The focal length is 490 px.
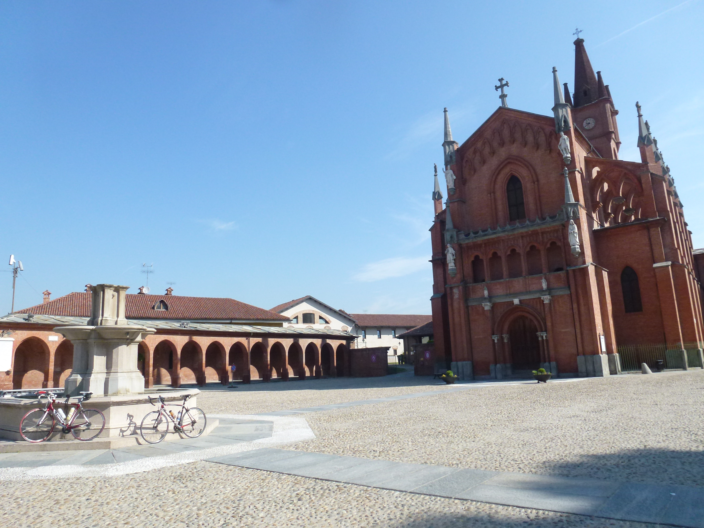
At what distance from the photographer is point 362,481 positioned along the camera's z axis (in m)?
6.63

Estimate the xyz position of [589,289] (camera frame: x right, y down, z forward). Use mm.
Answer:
(13505, 1479, 28062)

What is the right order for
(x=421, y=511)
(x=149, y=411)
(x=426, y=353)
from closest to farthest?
(x=421, y=511)
(x=149, y=411)
(x=426, y=353)

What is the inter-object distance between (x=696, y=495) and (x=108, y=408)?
9618 mm

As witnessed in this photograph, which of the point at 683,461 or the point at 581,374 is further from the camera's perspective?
the point at 581,374

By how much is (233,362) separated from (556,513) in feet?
129

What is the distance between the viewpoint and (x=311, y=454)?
28.3 feet

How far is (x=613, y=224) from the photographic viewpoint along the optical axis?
3662cm

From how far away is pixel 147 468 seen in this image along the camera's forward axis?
7.74 m

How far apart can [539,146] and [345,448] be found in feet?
94.0

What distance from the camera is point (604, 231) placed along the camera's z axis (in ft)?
107

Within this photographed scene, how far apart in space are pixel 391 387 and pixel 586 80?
120 feet

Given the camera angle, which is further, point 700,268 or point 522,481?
point 700,268

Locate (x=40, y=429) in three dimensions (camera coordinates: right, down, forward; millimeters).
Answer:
(-5966, 3165, 9461)

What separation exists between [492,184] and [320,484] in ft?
100

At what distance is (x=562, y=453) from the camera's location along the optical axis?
7.95 metres

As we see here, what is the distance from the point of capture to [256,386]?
3444 cm

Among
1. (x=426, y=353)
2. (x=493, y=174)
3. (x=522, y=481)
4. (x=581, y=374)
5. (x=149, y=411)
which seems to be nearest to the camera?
(x=522, y=481)

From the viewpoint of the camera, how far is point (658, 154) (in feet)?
113

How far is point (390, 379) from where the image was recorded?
38.6 m

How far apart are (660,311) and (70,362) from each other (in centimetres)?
3727

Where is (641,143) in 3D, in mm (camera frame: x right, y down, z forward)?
(19785, -8242, 33688)

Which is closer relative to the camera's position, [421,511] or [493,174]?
[421,511]
